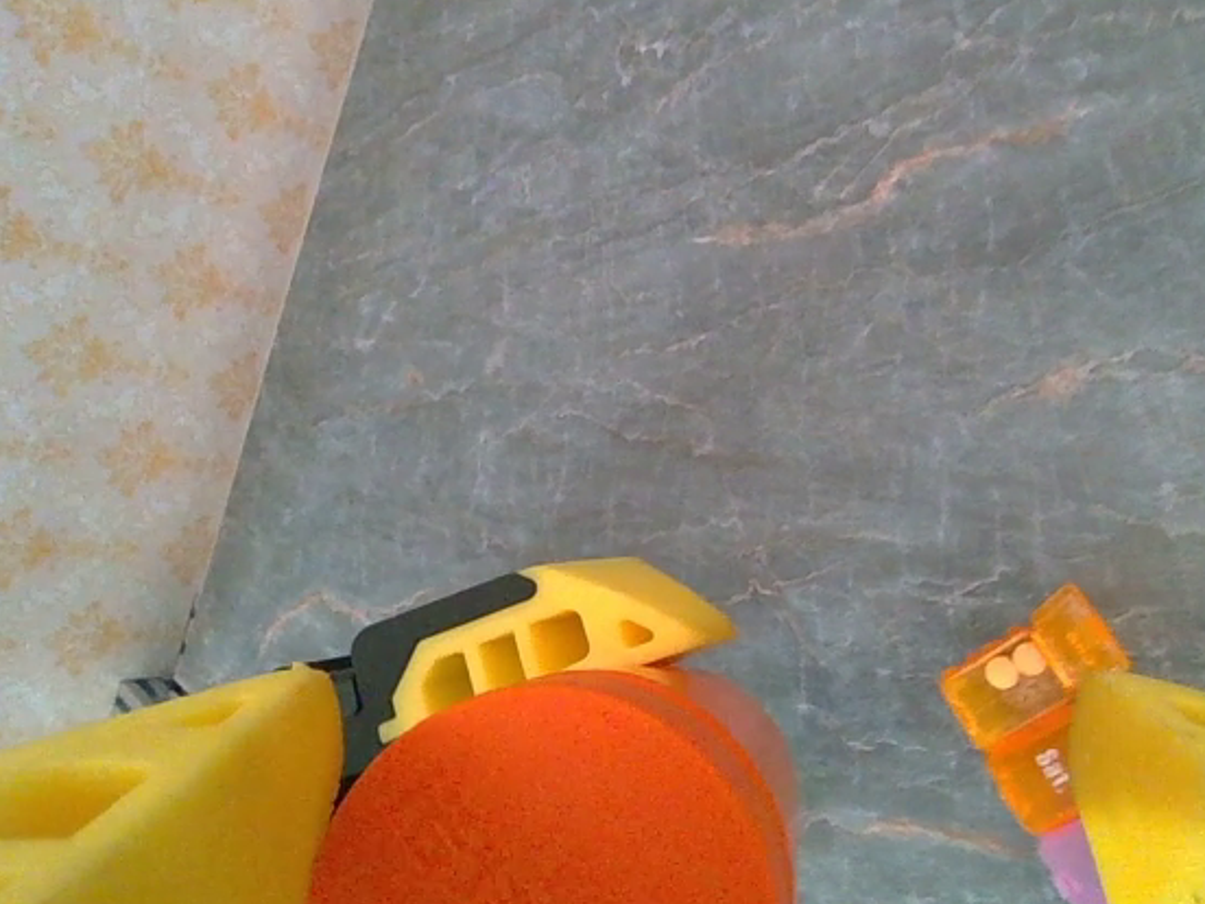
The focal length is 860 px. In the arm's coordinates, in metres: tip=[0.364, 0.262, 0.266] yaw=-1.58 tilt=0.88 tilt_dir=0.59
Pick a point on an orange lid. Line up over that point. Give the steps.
Orange lid: at (577, 798)
Spot straight below the gripper: (708, 713)
Gap right in the picture: about -0.007 m
Gap up in the picture: about -0.007 m
Picture right, in the arm's axes = (cos(yaw), sin(yaw)) = (cos(-1.58), sin(-1.58)) = (-0.009, -1.000)
Picture up, in the arm's axes = (-sin(yaw), cos(yaw)) = (1.000, -0.009)
Move = gap right * picture right + gap up * picture up = -0.007 * (-0.009, -1.000) + (-0.007) * (1.000, -0.009) = (-0.007, 0.007) m
New position = tip + move = (0.364, 0.262) + (-0.007, 0.007) = (0.357, 0.269) m
Distance to move = sqrt((-0.007)^2 + 0.007^2) = 0.010 m
Lined up before moving (within 0.02 m)? 0.010 < 0.02, so yes
